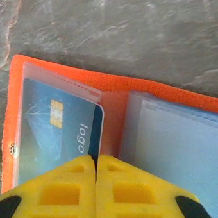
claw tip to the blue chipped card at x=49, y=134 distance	3.0 cm
